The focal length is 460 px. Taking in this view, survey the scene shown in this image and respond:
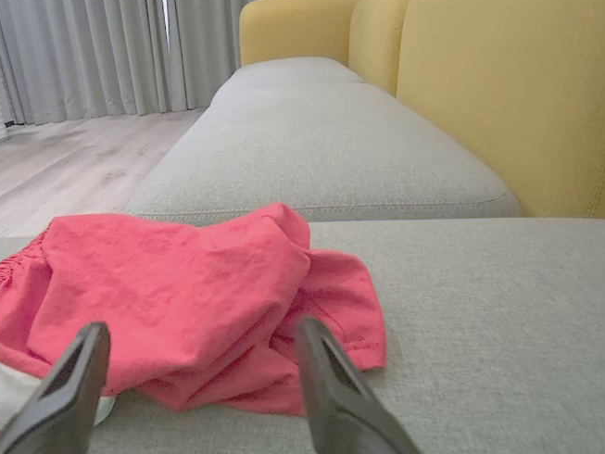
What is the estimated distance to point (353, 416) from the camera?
0.078 m

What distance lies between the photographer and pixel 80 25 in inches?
135.01

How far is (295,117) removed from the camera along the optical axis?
99.1 centimetres

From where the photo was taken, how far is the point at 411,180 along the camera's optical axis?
2.209 feet

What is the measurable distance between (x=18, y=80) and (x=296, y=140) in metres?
3.680

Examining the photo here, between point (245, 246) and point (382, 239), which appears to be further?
point (382, 239)

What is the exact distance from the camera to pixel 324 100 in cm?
118.6

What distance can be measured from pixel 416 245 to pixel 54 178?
2091 mm

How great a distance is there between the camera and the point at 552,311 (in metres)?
0.314

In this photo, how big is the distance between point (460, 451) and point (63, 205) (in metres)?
1.832

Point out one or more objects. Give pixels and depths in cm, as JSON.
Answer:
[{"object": "red garment", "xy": [166, 297], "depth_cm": 22.2}]

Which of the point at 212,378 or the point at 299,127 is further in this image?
the point at 299,127

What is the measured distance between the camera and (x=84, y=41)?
3.467 metres

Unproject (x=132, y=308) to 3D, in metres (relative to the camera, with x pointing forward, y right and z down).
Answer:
(0.217, -0.084, 0.040)

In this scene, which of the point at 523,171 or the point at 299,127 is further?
the point at 299,127

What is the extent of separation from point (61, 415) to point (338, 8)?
2.847 metres

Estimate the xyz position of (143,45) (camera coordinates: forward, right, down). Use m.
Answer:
(3.512, -1.205, -1.380)

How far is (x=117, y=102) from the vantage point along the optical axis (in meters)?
3.638
